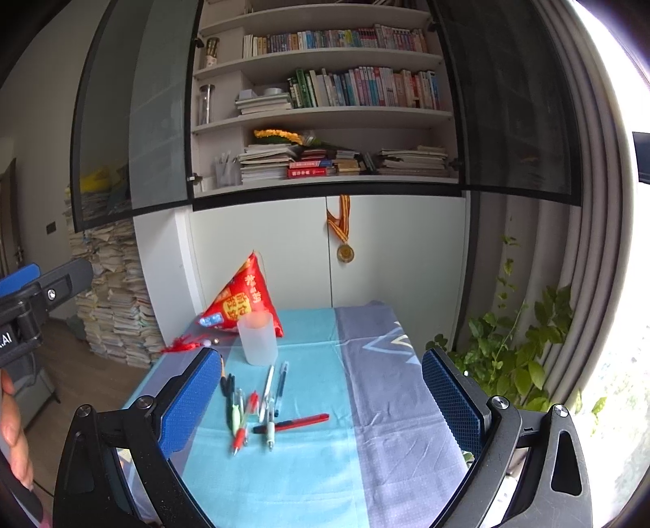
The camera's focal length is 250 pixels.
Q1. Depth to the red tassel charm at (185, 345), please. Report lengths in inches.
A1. 21.1 inches

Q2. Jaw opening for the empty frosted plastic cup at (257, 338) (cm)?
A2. 7.1 centimetres

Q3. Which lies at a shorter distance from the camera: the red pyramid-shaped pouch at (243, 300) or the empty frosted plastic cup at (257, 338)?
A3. The empty frosted plastic cup

